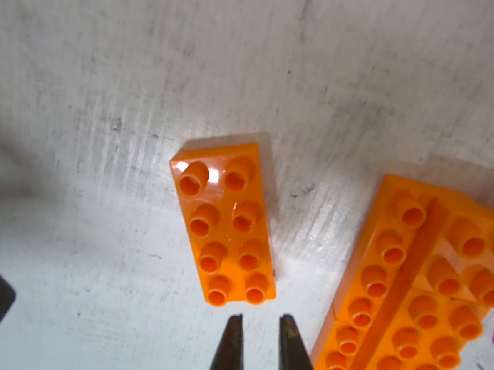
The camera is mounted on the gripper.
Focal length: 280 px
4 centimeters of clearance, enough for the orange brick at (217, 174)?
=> Yes.
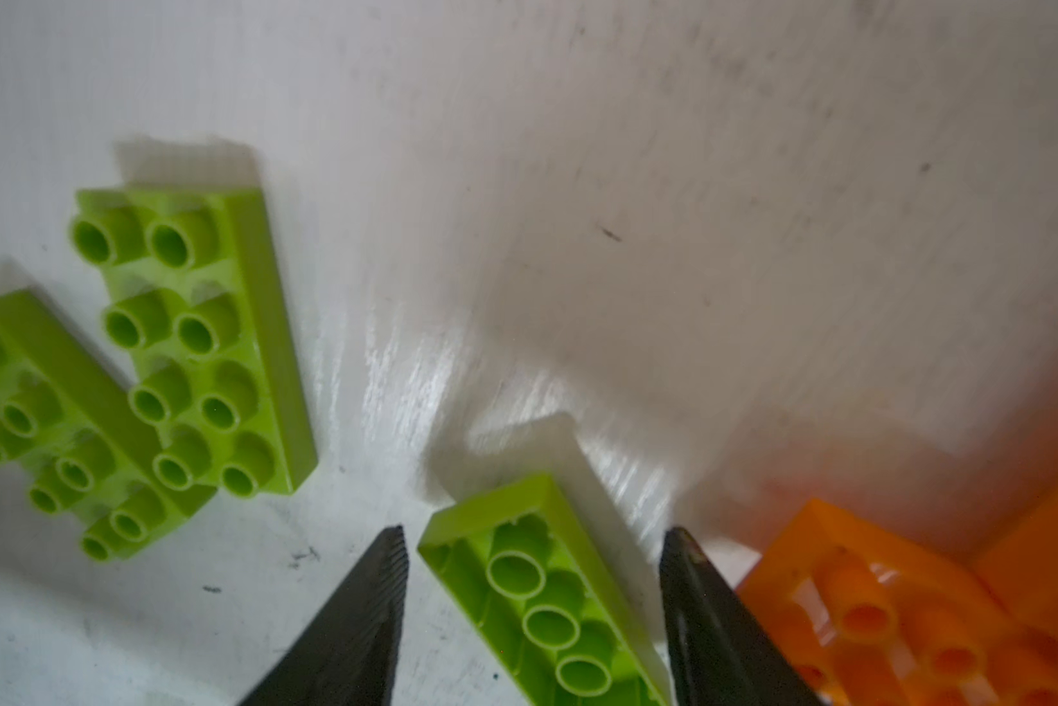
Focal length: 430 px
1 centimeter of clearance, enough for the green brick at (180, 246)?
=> No.
